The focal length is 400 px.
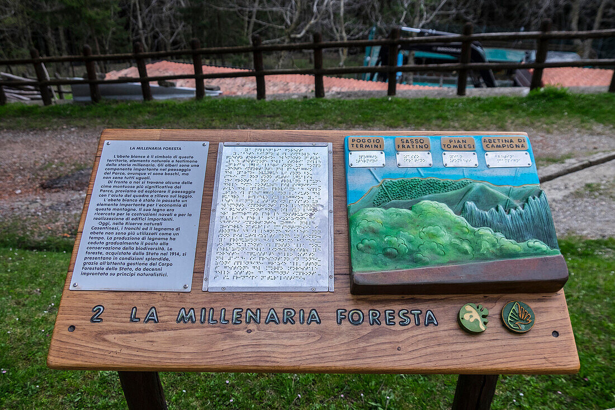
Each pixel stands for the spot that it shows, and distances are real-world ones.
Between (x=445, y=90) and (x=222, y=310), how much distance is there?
8034 mm

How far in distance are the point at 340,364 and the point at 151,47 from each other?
88.9ft

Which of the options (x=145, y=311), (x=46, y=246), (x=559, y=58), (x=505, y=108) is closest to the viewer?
(x=145, y=311)

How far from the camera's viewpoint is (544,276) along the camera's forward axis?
1700 millimetres

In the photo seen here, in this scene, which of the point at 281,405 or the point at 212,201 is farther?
the point at 281,405

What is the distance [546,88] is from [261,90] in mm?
5540

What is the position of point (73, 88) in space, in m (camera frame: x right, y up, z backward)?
(-5.54, 2.76, -9.41)

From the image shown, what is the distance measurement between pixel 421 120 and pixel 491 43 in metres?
17.7

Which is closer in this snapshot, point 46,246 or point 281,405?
point 281,405

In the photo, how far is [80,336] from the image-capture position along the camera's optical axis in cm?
171

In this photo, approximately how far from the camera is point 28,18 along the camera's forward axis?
1908 cm

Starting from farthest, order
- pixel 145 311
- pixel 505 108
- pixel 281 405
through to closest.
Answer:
pixel 505 108
pixel 281 405
pixel 145 311

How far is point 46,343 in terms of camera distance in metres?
2.98

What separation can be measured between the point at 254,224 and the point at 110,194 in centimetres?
74

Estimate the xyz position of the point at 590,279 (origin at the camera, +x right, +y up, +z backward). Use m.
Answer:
(2.44, -0.65, -3.43)

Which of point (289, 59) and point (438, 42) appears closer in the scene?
point (438, 42)

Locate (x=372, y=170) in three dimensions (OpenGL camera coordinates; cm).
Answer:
(32, 17, -198)

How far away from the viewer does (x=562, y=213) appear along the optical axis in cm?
477

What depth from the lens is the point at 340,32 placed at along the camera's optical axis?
66.1 ft

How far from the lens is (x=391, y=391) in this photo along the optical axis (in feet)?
8.74

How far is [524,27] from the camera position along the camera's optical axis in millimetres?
24234

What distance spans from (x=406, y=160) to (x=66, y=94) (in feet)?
68.7

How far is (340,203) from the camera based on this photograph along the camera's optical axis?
6.40ft
